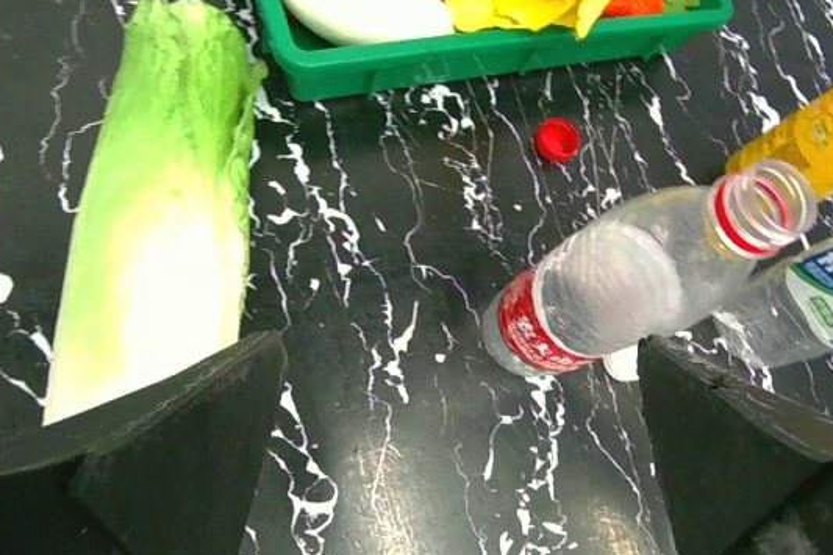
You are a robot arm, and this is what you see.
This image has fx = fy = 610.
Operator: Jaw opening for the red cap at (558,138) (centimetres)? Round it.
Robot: 3 cm
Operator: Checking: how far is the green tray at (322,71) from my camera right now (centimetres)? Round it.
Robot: 36 cm
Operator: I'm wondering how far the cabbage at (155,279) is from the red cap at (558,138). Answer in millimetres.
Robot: 305 mm
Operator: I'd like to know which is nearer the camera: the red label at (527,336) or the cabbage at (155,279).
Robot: The cabbage
